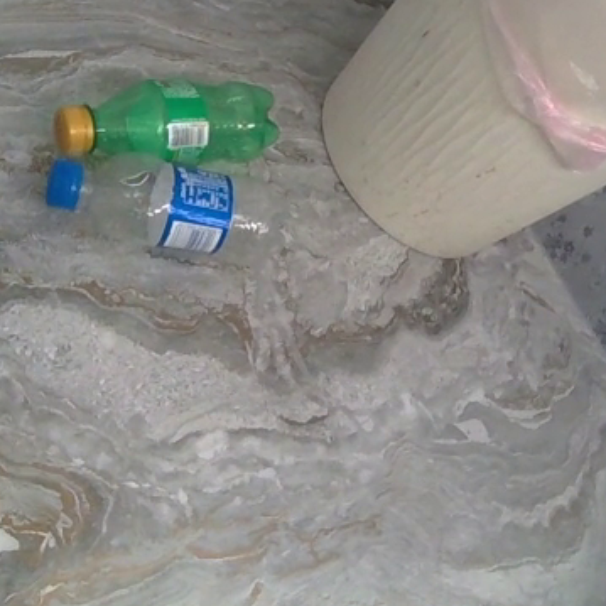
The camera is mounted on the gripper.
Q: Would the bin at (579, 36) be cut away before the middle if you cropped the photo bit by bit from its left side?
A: no
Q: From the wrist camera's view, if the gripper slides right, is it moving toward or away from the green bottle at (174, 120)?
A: away from
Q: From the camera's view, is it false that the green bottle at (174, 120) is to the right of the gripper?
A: yes
